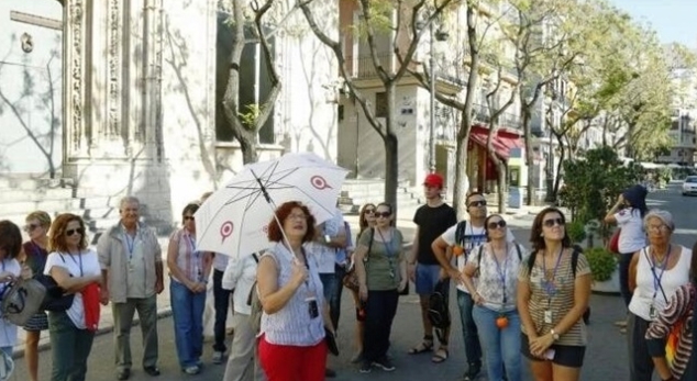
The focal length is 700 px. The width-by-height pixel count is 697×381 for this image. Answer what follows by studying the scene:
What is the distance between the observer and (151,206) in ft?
53.1

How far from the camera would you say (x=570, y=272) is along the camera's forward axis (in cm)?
442

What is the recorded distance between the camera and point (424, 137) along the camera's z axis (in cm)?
3027

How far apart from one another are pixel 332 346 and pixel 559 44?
22.8 meters

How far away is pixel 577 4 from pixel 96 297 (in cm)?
2295

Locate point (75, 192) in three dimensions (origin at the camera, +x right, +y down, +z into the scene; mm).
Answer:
(-5897, 49, 15153)

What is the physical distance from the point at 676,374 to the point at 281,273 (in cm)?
217

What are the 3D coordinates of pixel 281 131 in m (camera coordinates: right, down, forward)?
(-2.00, -1.79, 21.06)

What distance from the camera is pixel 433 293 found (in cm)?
705

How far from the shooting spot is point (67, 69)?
1560 cm

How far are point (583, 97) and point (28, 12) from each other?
25915 mm

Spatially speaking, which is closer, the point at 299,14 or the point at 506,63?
the point at 299,14

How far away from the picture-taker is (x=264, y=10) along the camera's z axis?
557 inches

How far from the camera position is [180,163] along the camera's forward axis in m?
17.3

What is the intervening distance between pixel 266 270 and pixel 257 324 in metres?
0.52

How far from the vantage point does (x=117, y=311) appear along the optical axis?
645 centimetres

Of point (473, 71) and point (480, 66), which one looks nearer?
point (473, 71)

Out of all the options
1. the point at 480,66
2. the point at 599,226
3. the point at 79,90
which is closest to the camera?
the point at 599,226

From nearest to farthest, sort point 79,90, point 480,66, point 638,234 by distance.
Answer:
point 638,234, point 79,90, point 480,66

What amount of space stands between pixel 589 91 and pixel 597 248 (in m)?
23.7

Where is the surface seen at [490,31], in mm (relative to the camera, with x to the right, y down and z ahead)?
(6694, -7491, 32729)

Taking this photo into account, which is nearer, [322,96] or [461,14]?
[322,96]

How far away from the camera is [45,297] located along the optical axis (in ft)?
15.5
